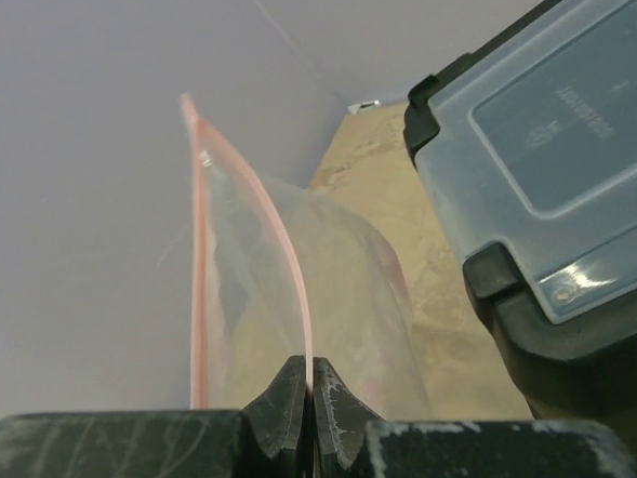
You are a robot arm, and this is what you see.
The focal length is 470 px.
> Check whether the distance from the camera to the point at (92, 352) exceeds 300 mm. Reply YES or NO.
YES
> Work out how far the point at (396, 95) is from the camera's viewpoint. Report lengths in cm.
Depth: 66.9 cm.
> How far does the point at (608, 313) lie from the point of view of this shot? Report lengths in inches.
Approximately 5.1 in.
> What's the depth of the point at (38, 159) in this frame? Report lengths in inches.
Depth: 19.2 in.
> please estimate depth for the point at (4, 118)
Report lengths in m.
Roughly 0.466 m.
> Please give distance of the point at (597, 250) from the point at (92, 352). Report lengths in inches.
It's about 21.0 in.
